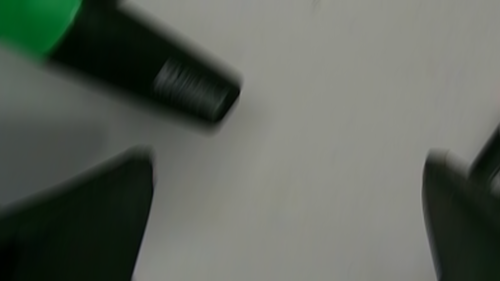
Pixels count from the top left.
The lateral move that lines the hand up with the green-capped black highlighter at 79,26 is 0.060 metres left.
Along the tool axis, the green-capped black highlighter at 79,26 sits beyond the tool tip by 0.028 metres.
